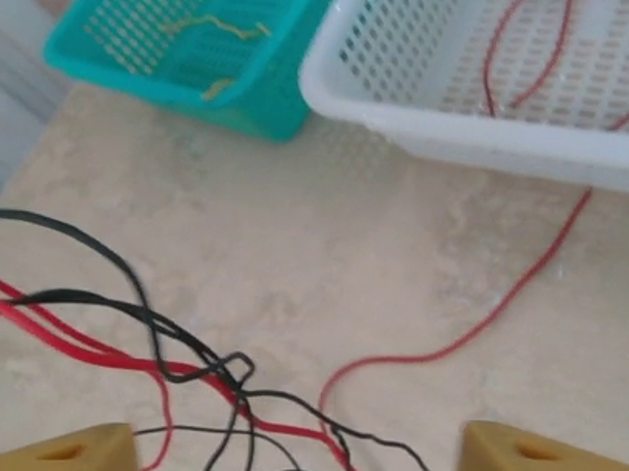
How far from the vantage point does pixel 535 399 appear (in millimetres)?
337

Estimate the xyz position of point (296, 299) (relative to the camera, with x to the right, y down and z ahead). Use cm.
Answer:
(-1.3, 4.5, 43.0)

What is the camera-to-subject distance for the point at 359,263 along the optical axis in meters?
0.422

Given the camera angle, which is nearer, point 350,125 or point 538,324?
point 538,324

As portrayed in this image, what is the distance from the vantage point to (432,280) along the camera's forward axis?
15.51 inches

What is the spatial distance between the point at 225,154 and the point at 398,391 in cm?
26.2

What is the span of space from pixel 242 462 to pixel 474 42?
0.344 metres

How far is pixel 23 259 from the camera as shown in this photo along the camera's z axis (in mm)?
579

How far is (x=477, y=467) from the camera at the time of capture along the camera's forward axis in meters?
0.082

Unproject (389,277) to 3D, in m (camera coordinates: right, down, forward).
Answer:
(0.050, 0.028, 0.408)

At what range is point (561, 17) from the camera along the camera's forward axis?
43.7 centimetres

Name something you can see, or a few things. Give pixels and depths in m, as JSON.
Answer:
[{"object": "white perforated plastic basket", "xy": [529, 143], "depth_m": 0.291}, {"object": "beige stone-look desk", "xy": [313, 253], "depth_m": 0.442}]

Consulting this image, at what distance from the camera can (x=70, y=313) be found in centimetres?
51.9

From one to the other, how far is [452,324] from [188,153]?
29.3 centimetres

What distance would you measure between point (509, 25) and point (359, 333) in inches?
10.01

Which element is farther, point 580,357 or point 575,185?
point 575,185

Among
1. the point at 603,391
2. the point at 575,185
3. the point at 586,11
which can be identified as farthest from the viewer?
the point at 586,11

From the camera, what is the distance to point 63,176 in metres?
0.613
